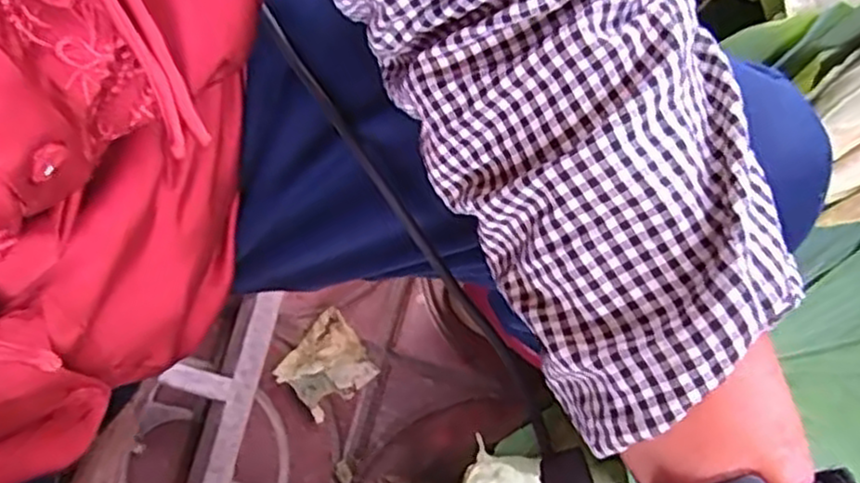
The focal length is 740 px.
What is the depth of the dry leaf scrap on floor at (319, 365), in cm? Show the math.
Edges: (277, 382), (346, 321)
Real size ≈ 9.0 cm
Size in pixels = √((346 - 277)² + (382 - 321)²) = 92 px
Depth = focal length · real size / size in pixels = 740 · 9.0 / 92 = 72.4 cm
